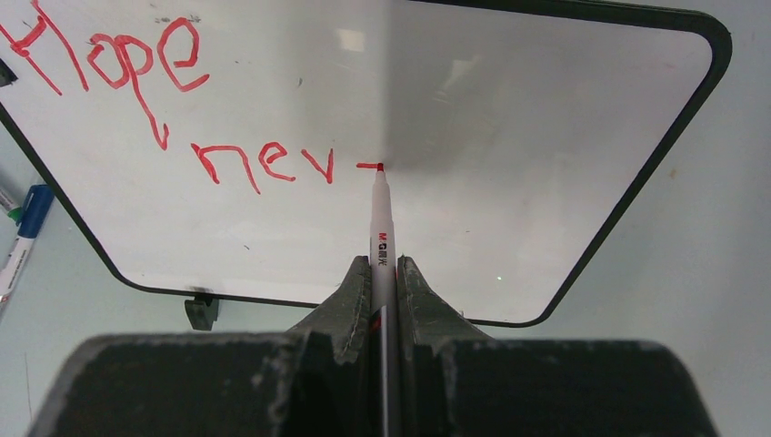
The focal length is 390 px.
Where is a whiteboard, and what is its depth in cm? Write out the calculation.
Position in the image: (199, 114)
Endpoints: (32, 159), (656, 163)
Span in the image = √((656 − 32)² + (163 − 159)²) = 624 px
Real span ≈ 30.3 cm
Depth = focal length × real span / span in the image = 390 × 30.3 / 624 = 18.9 cm
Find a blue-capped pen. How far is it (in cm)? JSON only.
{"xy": [38, 200], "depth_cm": 28.9}
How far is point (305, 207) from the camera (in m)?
0.211
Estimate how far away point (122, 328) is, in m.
0.296
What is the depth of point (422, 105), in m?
0.163
